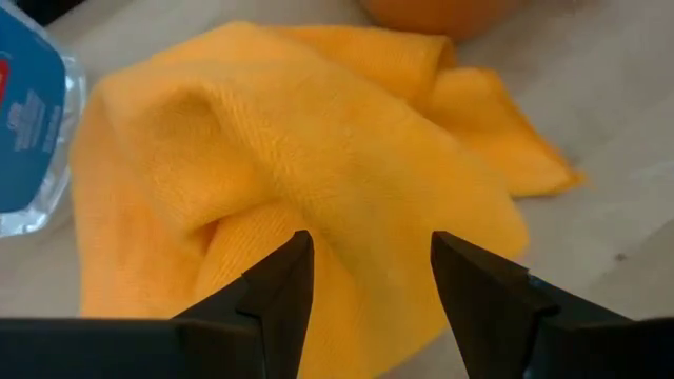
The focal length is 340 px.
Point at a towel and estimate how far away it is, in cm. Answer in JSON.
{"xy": [317, 138], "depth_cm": 12.5}
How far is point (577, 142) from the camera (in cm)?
18.2
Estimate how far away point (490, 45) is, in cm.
19.4
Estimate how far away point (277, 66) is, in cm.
13.4
